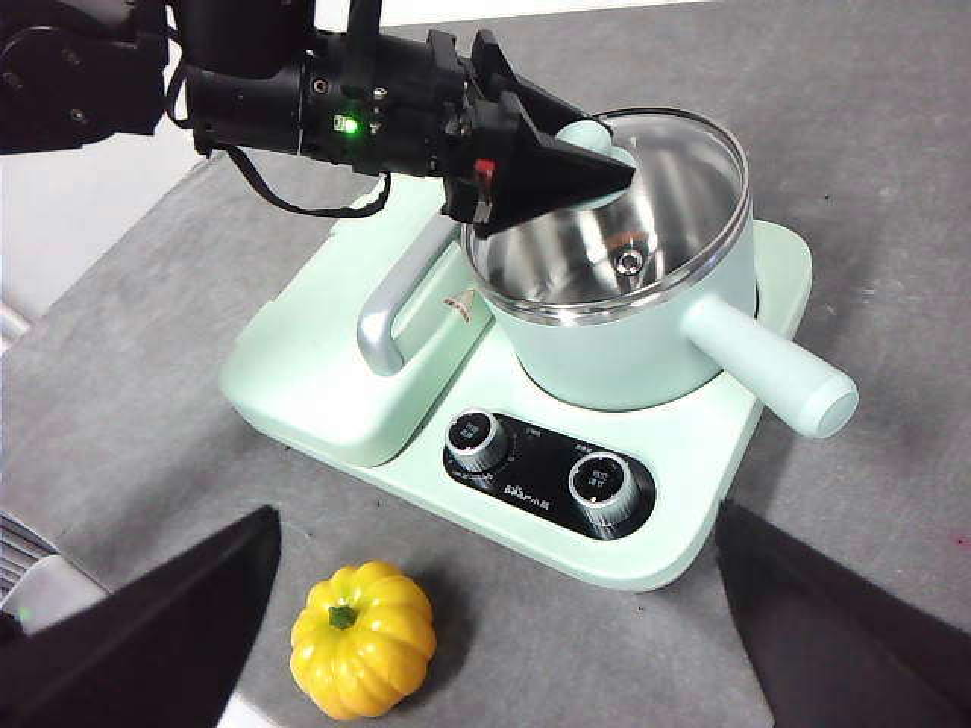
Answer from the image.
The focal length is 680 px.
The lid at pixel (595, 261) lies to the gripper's right.
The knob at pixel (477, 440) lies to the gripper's left.
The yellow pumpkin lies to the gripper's left.
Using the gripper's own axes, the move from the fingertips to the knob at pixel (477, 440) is 0.5 inches left, 4.4 inches down and 9.7 inches forward.
